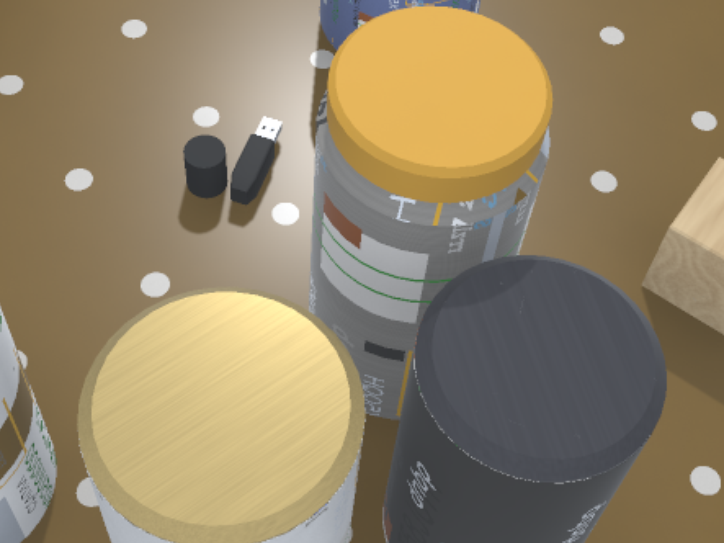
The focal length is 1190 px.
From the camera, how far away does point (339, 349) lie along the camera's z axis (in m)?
0.32

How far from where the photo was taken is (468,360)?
30.4 cm

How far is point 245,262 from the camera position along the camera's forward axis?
46.0 centimetres

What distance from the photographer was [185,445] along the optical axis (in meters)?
0.30

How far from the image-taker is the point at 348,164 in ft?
1.06

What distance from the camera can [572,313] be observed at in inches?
12.32

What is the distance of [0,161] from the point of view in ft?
1.57

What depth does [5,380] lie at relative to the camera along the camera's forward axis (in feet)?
1.08
